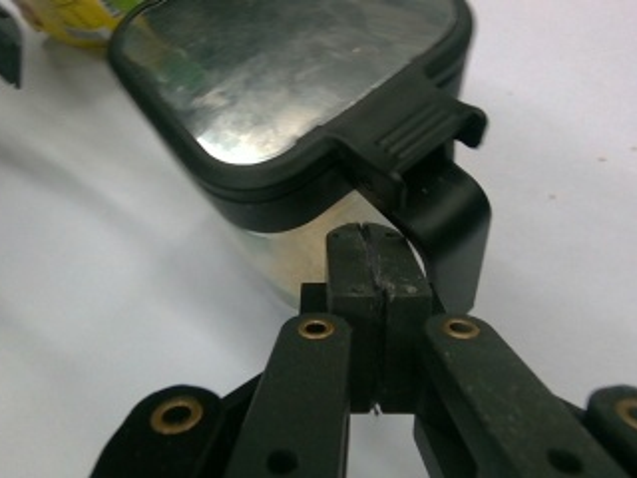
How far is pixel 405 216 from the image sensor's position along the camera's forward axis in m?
0.082

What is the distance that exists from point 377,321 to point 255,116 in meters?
0.054

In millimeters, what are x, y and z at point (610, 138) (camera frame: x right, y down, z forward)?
(118, -41, 171)

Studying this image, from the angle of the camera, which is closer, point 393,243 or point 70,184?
point 393,243

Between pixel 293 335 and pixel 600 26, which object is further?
pixel 600 26

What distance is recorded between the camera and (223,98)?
0.103 m

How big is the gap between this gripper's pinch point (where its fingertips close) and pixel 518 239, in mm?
78

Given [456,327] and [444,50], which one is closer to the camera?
[456,327]

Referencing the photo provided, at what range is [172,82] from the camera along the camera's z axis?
0.108 m

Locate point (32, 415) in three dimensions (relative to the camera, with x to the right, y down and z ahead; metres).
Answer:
(-0.104, 0.064, 0.159)

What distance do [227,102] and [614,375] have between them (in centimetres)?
13.9

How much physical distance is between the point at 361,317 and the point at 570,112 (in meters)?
0.159

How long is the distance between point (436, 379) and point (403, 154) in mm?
45

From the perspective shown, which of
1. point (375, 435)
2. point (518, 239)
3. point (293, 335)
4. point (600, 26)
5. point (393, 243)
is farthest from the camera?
point (600, 26)

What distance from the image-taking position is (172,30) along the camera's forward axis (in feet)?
0.388

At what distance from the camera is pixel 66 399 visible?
15.9cm

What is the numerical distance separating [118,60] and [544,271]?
0.151m

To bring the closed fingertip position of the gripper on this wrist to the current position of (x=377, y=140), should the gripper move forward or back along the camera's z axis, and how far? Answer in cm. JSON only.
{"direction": "back", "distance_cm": 2.2}

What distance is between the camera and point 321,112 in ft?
0.315

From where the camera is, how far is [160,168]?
0.203 meters

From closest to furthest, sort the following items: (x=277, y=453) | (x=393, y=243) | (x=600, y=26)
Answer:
1. (x=277, y=453)
2. (x=393, y=243)
3. (x=600, y=26)

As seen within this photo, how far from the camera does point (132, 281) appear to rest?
178mm

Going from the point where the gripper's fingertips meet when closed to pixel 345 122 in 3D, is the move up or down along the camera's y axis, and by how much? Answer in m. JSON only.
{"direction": "up", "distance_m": 0.032}

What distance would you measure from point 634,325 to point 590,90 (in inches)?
4.10

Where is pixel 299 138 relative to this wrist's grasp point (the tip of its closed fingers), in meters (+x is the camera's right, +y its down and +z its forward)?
(-0.015, -0.028, -0.019)

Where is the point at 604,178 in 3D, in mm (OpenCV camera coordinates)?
(110, -24, 164)

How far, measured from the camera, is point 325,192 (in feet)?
0.318
